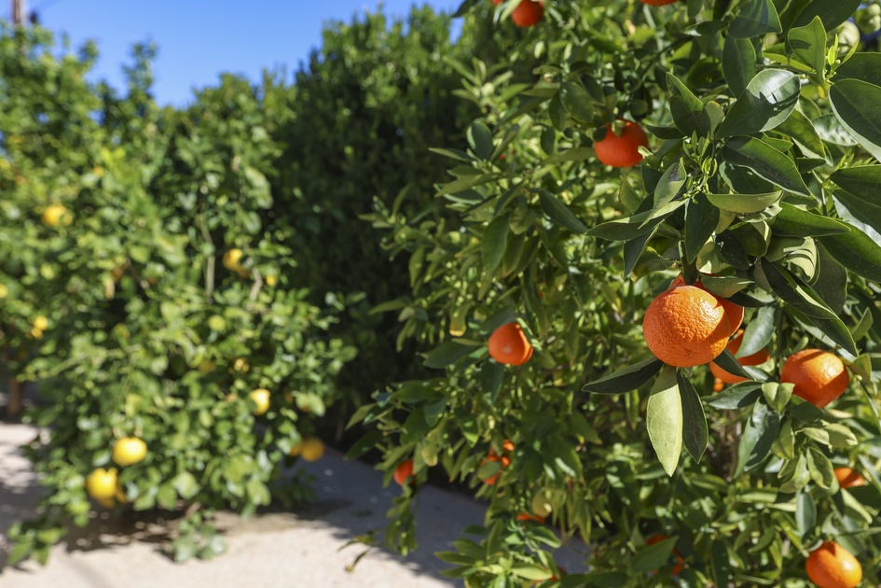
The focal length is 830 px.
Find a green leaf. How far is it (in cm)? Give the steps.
Pixel: (666, 419)
Edge pixels: (664, 366), (668, 475)
Size in the image = sqrt((668 - 664)^2 + (475 - 366)^2) = 109 px
True size: about 8.8 cm
Depth = focal length * true size / size in the image = 830 * 8.8 / 109 = 67.0 cm
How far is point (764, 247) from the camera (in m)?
0.692
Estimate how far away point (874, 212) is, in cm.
70.1
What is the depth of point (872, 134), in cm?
69.0
